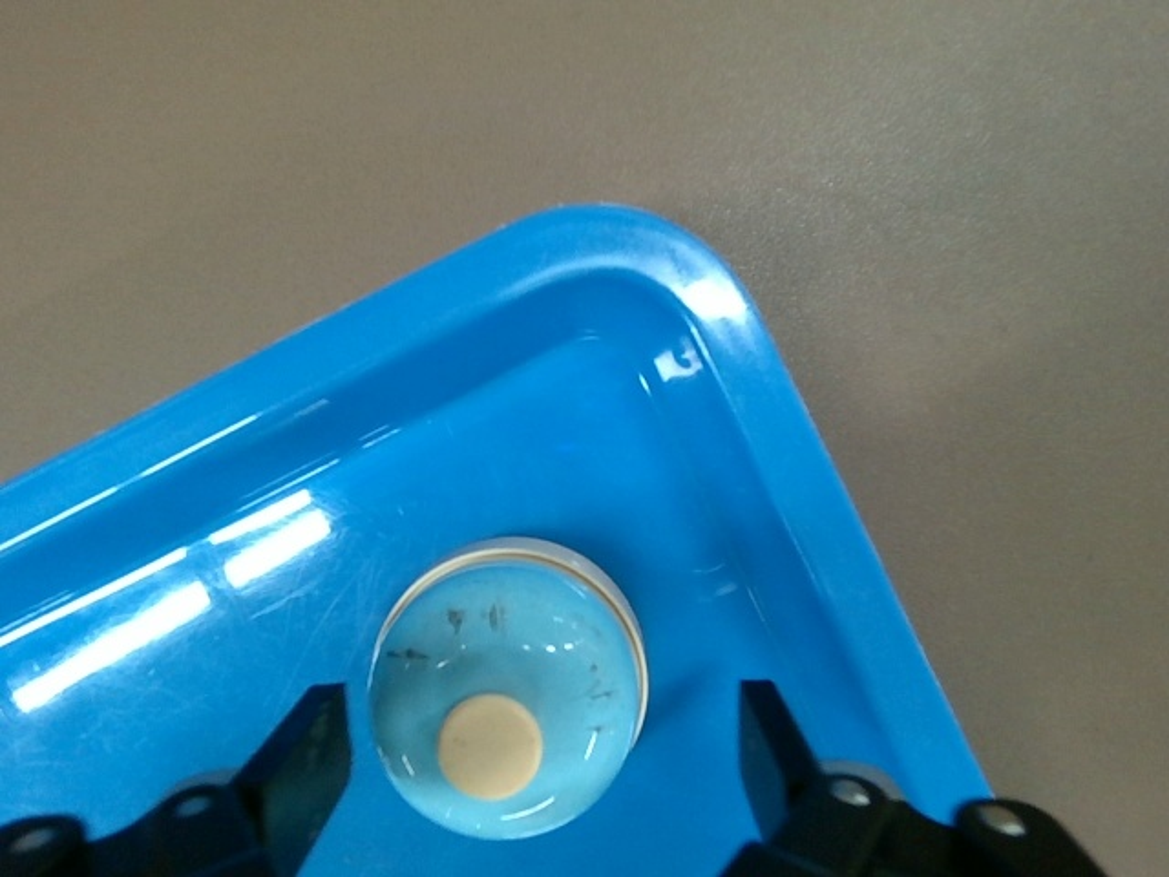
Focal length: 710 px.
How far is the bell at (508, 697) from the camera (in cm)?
14.9
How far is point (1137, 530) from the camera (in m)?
0.173
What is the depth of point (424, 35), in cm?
17.1
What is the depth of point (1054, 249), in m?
0.171
